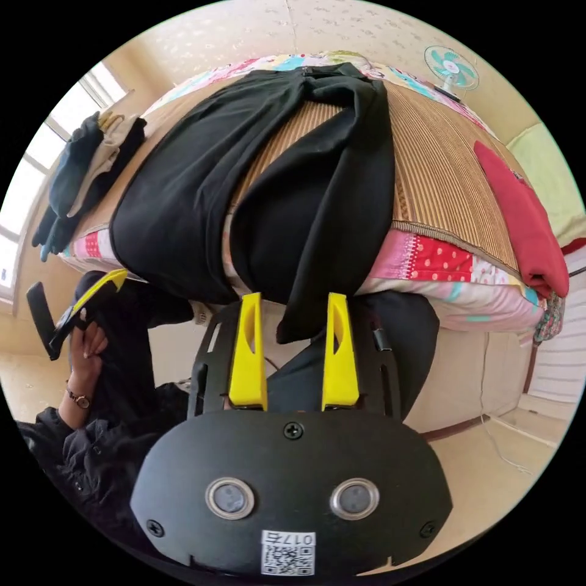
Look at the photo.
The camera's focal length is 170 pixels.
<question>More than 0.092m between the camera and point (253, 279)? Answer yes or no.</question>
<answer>yes</answer>
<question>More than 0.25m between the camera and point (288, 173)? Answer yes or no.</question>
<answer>no</answer>
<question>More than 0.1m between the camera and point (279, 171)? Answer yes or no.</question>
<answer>yes</answer>
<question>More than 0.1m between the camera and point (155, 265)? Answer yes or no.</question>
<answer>yes</answer>
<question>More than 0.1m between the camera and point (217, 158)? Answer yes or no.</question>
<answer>yes</answer>
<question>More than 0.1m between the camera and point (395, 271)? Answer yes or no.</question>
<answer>yes</answer>
